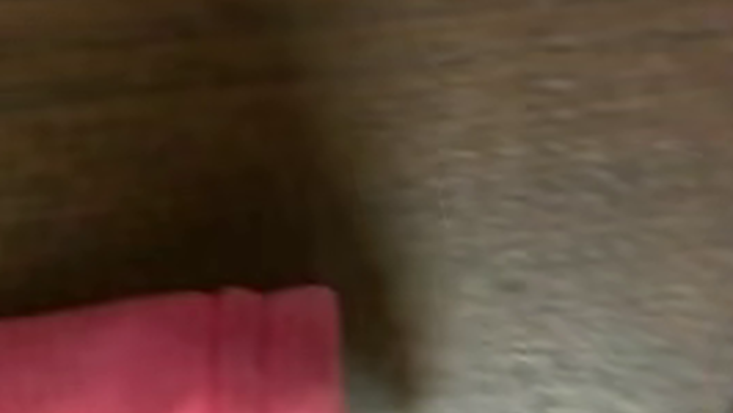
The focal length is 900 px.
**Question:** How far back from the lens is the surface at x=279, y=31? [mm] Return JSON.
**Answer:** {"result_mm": 109}

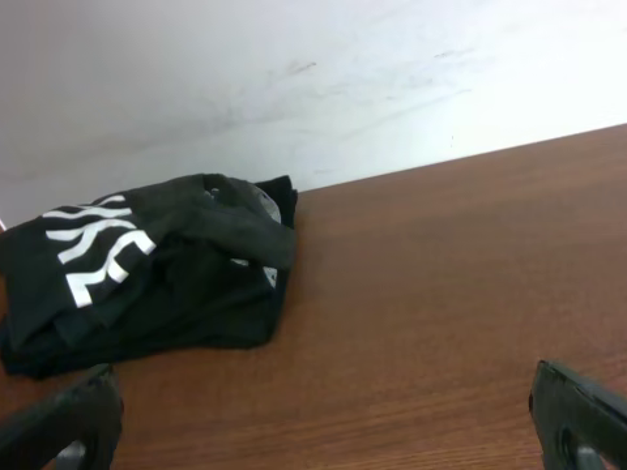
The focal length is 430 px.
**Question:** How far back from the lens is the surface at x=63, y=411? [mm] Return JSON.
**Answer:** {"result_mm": 77}

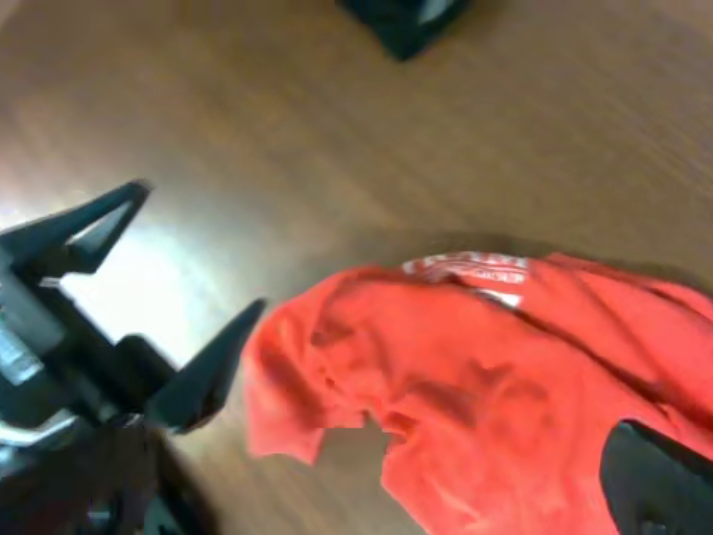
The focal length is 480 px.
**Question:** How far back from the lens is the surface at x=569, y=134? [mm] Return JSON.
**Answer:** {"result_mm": 398}

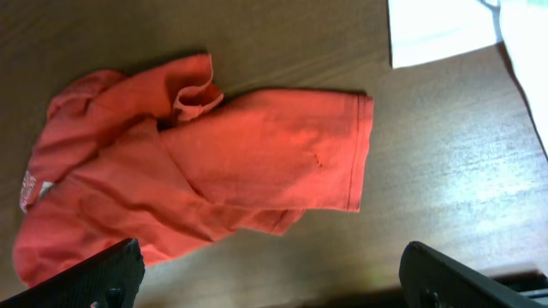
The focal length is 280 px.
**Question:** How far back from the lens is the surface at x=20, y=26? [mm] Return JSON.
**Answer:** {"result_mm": 329}

